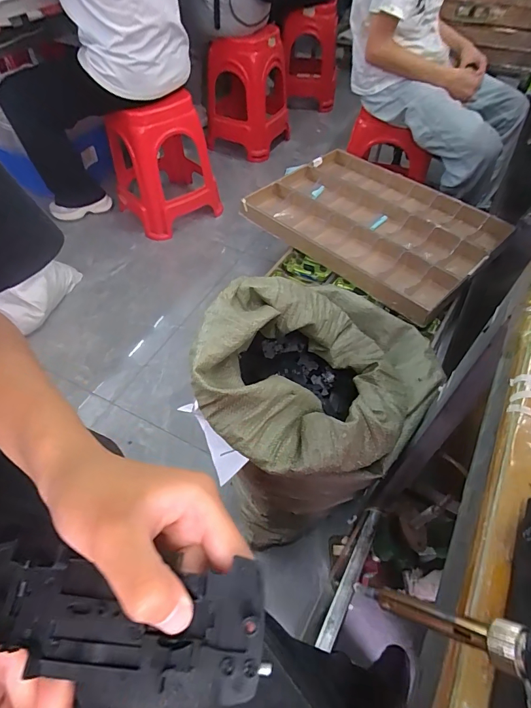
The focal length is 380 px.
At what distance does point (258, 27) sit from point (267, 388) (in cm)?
180.2

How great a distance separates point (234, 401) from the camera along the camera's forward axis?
0.52 metres

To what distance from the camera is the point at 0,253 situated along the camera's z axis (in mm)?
228

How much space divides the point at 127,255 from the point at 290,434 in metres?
1.22

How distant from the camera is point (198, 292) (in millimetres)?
1422

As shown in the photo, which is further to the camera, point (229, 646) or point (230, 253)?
point (230, 253)

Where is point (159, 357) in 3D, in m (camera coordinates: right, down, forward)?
(-0.336, 0.012, 1.219)

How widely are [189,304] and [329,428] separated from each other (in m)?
0.94

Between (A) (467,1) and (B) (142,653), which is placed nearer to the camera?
(B) (142,653)

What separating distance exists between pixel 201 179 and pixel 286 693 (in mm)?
1901

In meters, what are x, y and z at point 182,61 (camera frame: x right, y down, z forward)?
(-0.280, -0.991, 1.321)

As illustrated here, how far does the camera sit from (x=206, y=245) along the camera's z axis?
1619 millimetres

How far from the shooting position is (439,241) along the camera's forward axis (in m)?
1.07

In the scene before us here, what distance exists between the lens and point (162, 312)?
1.35 metres

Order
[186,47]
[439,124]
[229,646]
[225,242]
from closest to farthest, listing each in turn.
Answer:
[229,646], [439,124], [186,47], [225,242]

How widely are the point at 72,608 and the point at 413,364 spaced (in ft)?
2.12

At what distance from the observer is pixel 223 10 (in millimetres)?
1533

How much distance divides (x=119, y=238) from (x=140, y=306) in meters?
0.42

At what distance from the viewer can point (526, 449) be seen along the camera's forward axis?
199 millimetres

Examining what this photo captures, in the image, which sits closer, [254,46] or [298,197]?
[298,197]

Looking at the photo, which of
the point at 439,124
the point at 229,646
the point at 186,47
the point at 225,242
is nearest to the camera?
the point at 229,646

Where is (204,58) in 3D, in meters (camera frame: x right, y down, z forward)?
(-0.275, -1.324, 1.751)

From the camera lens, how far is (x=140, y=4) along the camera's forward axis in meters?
1.07
